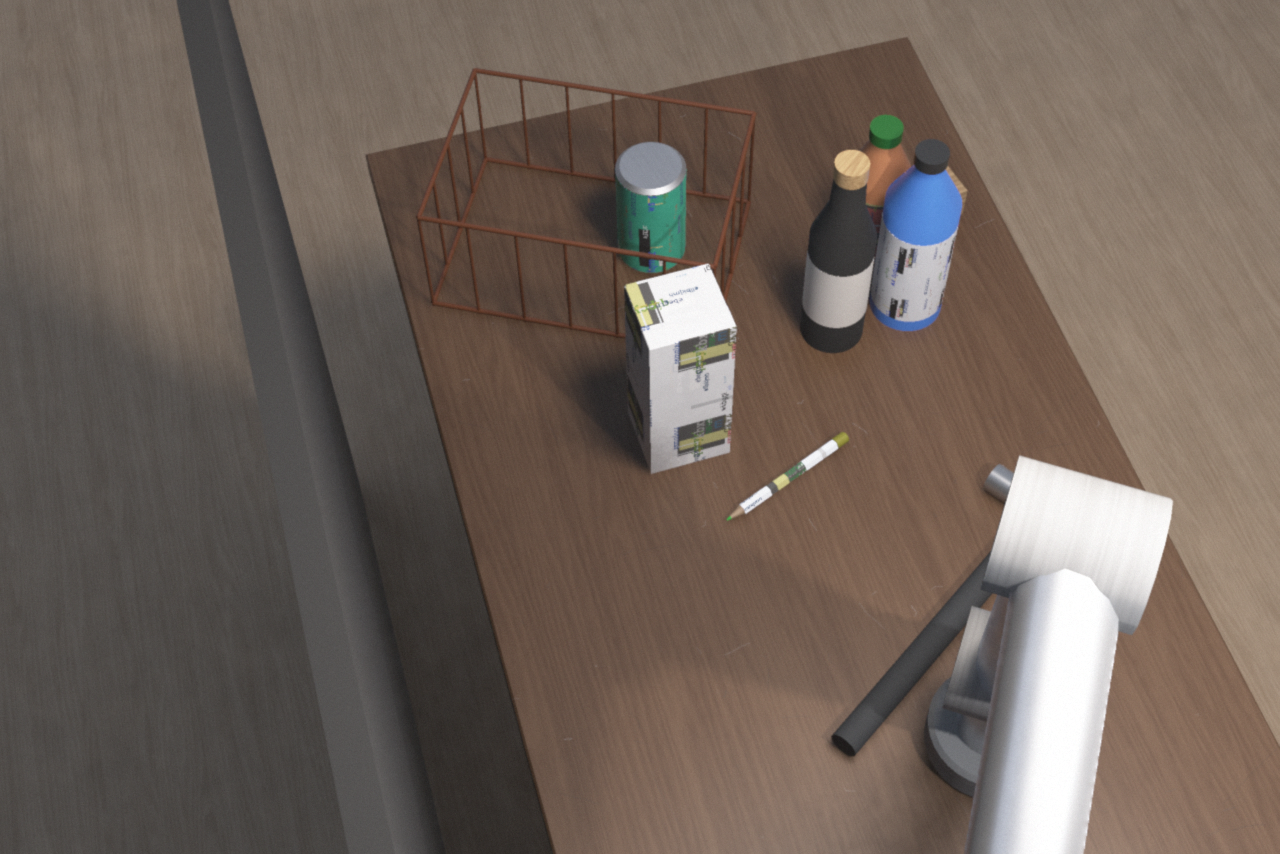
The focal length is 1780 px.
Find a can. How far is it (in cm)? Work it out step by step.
Pixel: (651, 204)
Endpoints: (650, 142), (650, 253)
Apparent size = 253 − 142 = 111 px
True size ≈ 10.6 cm
Depth = focal length × true size ÷ apparent size = 1780 × 10.6 ÷ 111 = 170.0 cm
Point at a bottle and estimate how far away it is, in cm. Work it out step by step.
Pixel: (916, 241)
Endpoints: (880, 227), (954, 242)
Apparent size = √((954 − 880)² + (242 − 227)²) = 76 px
True size ≈ 6.8 cm
Depth = focal length × true size ÷ apparent size = 1780 × 6.8 ÷ 76 = 159.3 cm
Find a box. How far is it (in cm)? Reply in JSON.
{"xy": [679, 367], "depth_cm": 147.8}
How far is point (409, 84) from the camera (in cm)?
271.5
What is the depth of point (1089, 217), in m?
2.552
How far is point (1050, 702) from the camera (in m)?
0.958
